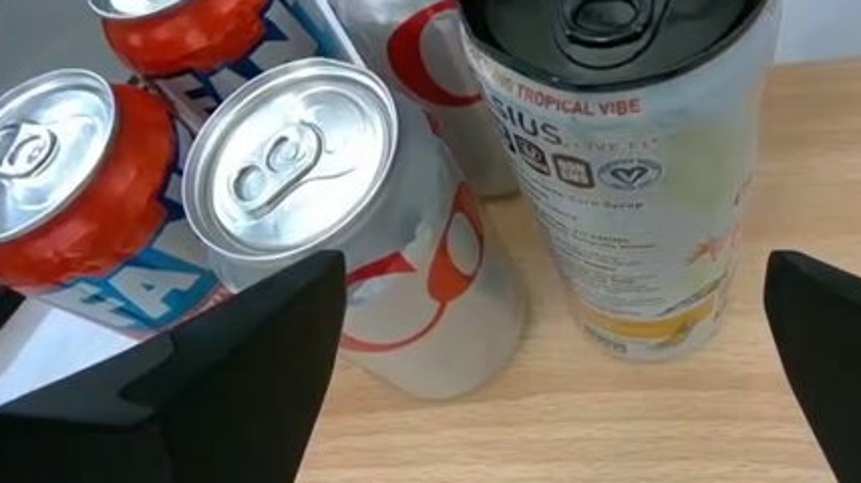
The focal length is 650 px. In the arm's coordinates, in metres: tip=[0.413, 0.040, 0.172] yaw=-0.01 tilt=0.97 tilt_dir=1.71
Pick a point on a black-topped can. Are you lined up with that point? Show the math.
Black-topped can: at (626, 119)
Spot straight below the gripper: (605, 438)
Gap right in the image ≈ 0.016 m
Gap up in the image ≈ 0.017 m
Image right, in the arm's axes = (cos(yaw), sin(yaw)) = (cos(-0.01), sin(-0.01)) = (1.000, -0.010)
Image up, in the arm's axes = (-sin(yaw), cos(yaw)) = (0.010, 1.000)
Move = gap right × image right + gap up × image up = 0.016 × (1.000, -0.010) + 0.017 × (0.010, 1.000) = (0.016, 0.017) m
Target = tip + move = (0.413, 0.040) + (0.016, 0.017) = (0.429, 0.057) m
Length of the move = √(0.016² + 0.017²) = 0.023 m
Lined up (within 0.02 m)? 0.023 ≥ 0.02, so no
